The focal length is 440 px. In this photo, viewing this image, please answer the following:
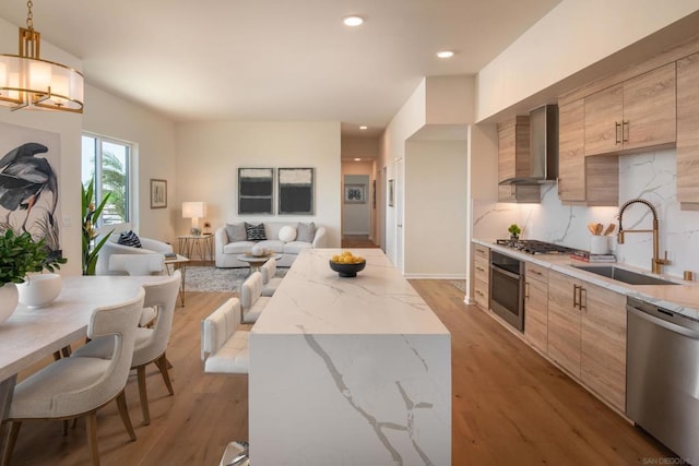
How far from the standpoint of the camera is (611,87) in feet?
10.3

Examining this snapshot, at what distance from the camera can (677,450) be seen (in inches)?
85.7

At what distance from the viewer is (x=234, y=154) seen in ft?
29.9

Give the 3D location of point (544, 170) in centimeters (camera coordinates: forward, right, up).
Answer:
(419, 187, 60)

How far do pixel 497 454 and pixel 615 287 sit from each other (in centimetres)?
121

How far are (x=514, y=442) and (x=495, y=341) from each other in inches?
71.2

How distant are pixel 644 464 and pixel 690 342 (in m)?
0.67

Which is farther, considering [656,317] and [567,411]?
[567,411]

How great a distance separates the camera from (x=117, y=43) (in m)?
4.33

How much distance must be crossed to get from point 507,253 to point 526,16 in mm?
2123

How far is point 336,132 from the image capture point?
29.6 feet

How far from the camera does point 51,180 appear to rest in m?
4.45

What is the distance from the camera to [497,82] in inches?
183

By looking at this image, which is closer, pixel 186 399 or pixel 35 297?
pixel 35 297

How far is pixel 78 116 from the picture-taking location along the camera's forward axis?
487 cm

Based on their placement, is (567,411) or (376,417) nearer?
(376,417)

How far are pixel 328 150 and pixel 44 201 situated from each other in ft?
18.2

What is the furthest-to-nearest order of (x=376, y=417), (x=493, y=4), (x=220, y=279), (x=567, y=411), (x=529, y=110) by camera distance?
(x=220, y=279), (x=529, y=110), (x=493, y=4), (x=567, y=411), (x=376, y=417)

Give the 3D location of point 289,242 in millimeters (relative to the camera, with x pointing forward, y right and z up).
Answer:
(8562, -1164, -192)

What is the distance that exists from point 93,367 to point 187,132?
769 centimetres

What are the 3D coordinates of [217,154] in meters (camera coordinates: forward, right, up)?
(9.12, -2.74, 1.64)

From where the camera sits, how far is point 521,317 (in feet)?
13.3

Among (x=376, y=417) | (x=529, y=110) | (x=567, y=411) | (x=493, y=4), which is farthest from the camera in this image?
(x=529, y=110)
